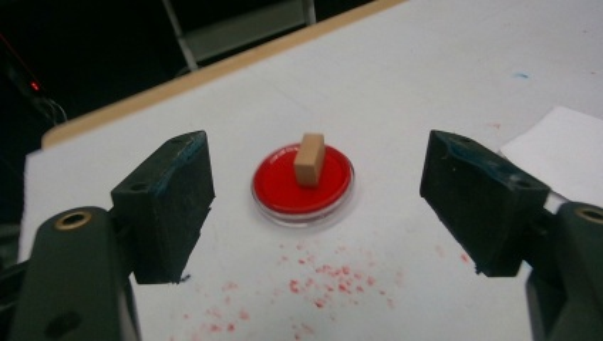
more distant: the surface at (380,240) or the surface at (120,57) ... The surface at (120,57).
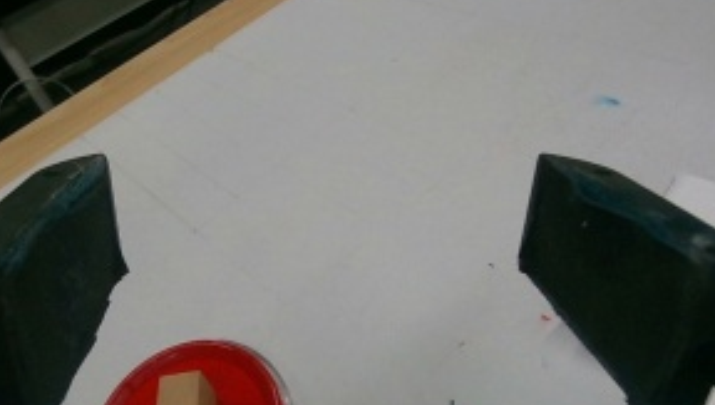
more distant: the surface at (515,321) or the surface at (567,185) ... The surface at (515,321).
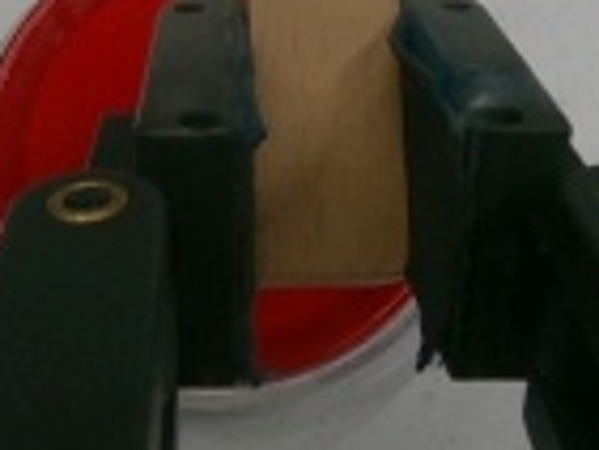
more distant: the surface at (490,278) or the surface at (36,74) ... The surface at (36,74).
